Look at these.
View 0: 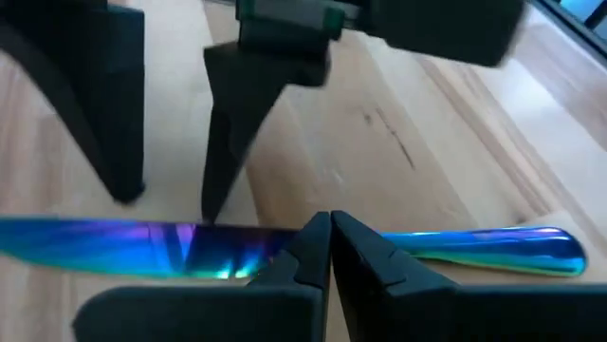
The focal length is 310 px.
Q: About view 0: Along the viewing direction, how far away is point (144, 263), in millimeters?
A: 112
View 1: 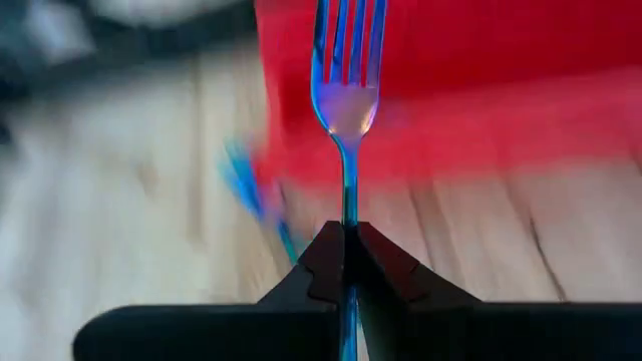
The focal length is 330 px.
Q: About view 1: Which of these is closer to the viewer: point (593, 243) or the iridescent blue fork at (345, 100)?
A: iridescent blue fork at (345, 100)
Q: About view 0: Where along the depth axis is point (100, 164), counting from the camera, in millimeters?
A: 110
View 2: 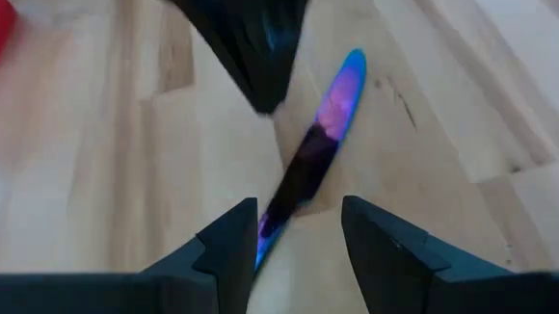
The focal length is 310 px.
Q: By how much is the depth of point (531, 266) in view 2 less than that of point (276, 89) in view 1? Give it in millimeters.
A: 93
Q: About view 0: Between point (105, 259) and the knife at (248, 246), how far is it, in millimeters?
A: 52
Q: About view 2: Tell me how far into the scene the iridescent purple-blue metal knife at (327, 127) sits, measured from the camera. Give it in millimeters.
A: 176
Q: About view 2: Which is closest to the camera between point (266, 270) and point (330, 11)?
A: point (266, 270)
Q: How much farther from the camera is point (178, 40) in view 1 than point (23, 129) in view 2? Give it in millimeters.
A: 106
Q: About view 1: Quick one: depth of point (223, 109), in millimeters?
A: 296
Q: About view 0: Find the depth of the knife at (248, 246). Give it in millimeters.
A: 116
